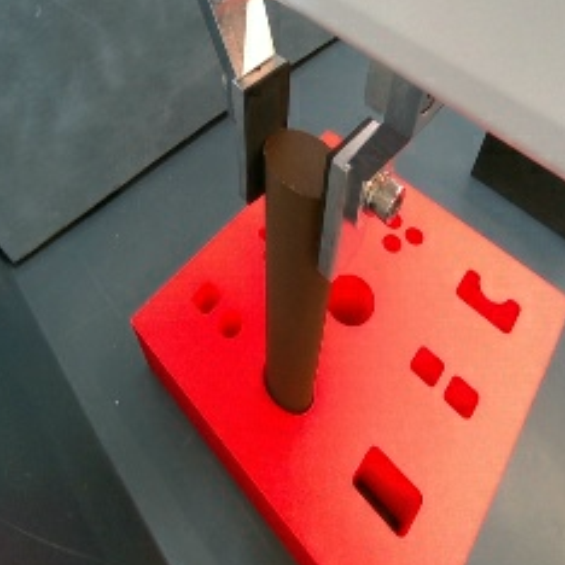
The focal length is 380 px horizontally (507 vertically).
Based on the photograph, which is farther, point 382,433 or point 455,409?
point 455,409

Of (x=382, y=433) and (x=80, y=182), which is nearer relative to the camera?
(x=382, y=433)

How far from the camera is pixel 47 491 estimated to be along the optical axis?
0.188 m

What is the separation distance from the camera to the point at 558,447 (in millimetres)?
278

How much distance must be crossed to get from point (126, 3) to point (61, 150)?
136 mm

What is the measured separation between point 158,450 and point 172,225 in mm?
172

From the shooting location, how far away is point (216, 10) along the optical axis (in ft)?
0.385

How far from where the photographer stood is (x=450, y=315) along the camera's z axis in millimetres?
271

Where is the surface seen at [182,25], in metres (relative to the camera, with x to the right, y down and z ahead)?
(-0.113, -0.217, 0.423)

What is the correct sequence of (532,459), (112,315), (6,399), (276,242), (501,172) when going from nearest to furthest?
(276,242)
(6,399)
(532,459)
(112,315)
(501,172)

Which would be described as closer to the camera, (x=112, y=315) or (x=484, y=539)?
(x=484, y=539)

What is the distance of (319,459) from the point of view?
22.2 cm

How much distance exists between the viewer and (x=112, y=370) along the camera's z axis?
0.300 m

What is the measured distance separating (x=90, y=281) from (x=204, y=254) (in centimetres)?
12.6

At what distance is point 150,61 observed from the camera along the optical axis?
0.405 meters

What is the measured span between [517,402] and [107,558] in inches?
9.91

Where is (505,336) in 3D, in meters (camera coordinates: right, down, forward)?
(0.155, 0.028, 0.264)

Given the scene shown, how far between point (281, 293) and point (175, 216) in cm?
24.6

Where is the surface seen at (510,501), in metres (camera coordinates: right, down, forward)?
(0.157, 0.113, 0.260)

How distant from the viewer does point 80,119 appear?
370mm

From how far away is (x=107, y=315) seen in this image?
324 millimetres

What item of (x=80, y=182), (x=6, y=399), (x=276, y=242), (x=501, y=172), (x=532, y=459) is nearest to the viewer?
(x=276, y=242)
